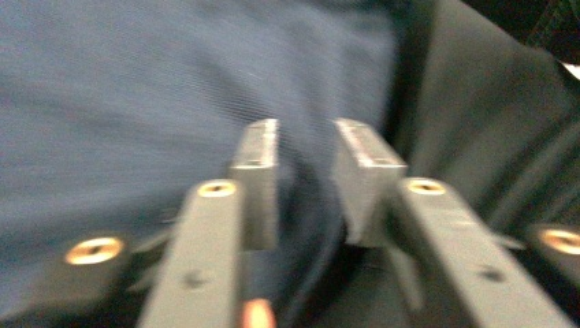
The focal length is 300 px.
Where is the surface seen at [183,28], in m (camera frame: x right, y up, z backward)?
(-0.059, 0.077, -0.166)

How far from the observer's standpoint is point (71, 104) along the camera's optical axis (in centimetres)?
11.9

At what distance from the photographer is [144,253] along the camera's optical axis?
0.203 feet

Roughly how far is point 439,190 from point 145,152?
102 millimetres

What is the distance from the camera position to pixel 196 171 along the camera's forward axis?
0.374 ft

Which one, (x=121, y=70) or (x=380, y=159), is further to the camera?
(x=121, y=70)

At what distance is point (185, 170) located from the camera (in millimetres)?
113

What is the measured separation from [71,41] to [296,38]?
12.0cm

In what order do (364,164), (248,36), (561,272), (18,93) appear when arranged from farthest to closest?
1. (248,36)
2. (18,93)
3. (364,164)
4. (561,272)

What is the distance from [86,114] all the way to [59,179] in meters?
0.028

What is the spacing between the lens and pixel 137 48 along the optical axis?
157mm

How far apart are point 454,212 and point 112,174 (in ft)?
0.358

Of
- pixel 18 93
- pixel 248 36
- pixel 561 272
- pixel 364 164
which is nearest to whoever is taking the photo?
pixel 561 272

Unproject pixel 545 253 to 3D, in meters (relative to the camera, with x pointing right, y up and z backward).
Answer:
(0.053, -0.019, -0.061)

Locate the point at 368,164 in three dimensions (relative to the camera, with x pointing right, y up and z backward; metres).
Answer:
(0.023, 0.000, -0.085)

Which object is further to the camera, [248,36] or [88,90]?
[248,36]

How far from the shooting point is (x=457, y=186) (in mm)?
183

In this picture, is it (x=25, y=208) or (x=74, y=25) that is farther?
(x=74, y=25)

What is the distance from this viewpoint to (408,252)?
0.238ft

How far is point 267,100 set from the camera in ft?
0.505

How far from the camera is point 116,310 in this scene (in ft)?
0.172

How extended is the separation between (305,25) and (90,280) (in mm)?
176

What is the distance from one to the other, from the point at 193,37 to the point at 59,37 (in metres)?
0.067
